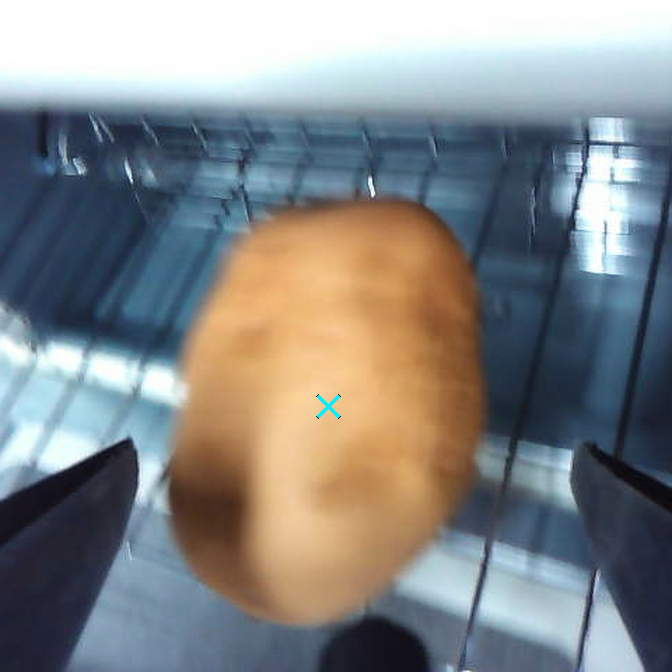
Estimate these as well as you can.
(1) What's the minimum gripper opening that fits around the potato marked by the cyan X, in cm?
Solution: 5.5 cm
